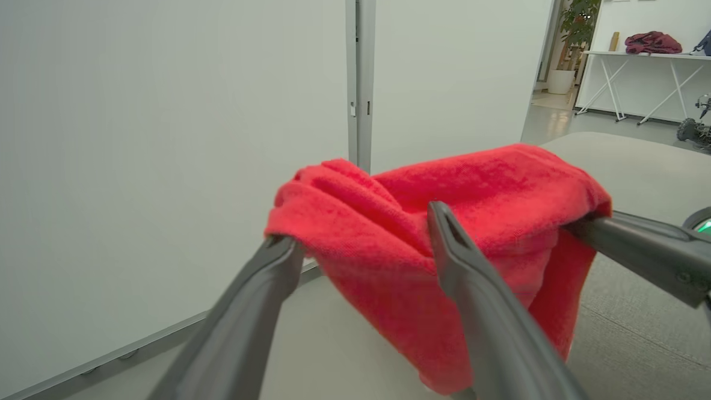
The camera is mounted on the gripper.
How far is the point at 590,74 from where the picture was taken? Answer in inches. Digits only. 129.6
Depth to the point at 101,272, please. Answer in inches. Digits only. 20.3
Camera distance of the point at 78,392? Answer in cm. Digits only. 57.0
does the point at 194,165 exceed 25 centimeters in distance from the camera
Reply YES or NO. YES.
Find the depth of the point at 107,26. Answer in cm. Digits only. 40.7
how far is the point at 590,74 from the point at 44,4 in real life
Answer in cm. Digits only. 449.6
